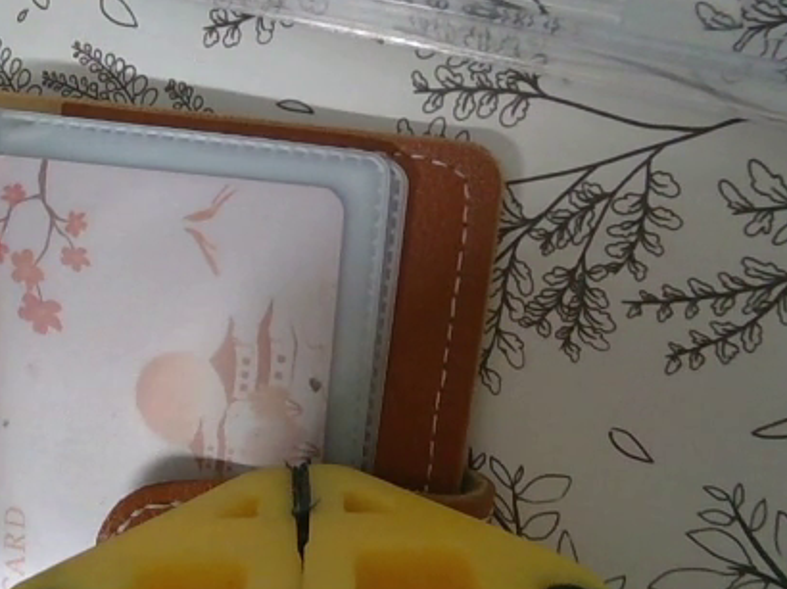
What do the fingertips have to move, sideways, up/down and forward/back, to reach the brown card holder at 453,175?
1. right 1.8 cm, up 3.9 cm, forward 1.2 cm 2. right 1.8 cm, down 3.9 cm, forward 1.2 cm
1

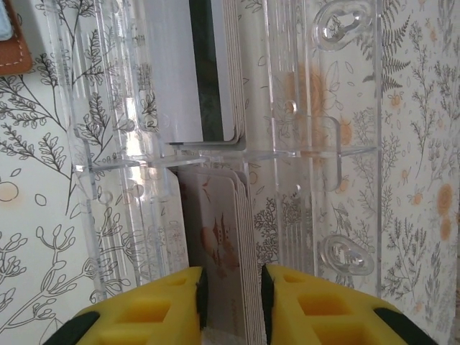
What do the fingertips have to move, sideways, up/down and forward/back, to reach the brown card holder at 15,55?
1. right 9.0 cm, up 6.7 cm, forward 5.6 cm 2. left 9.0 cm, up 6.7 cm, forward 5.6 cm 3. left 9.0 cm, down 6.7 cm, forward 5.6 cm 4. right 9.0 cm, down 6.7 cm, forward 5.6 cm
2

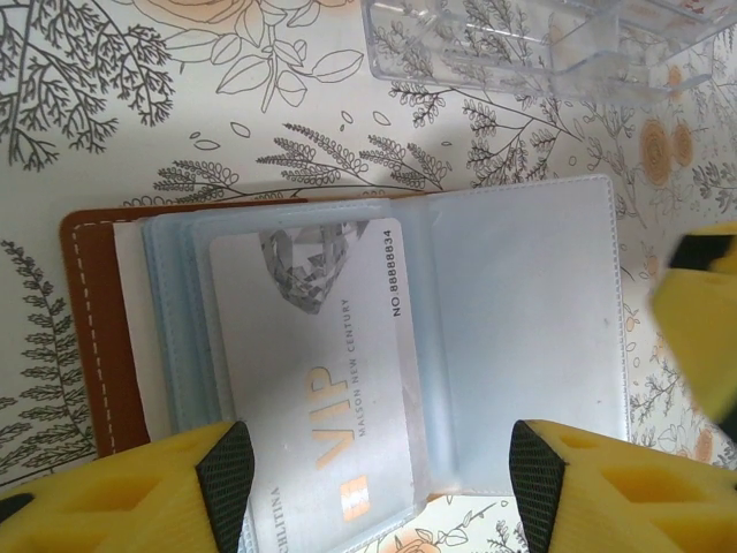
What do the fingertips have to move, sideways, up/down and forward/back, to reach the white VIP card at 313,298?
Left 1.7 cm, up 1.8 cm, forward 2.9 cm

